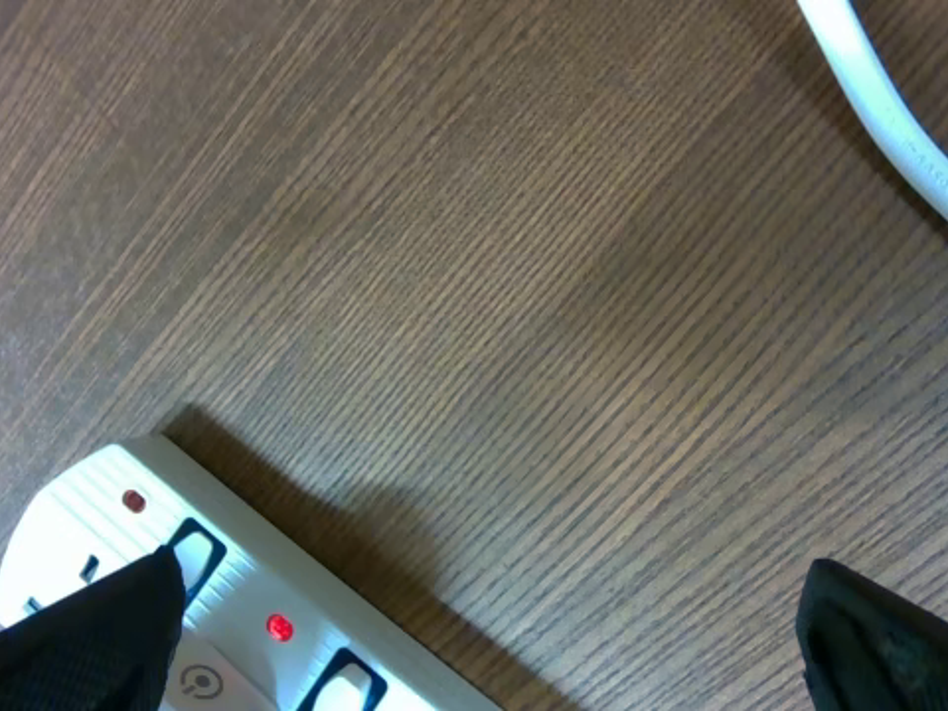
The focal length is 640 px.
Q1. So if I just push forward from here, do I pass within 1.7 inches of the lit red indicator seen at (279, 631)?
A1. No

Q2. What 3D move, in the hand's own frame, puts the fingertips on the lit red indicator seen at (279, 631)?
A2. Left 2.1 inches / down 2.2 inches / forward 1.7 inches

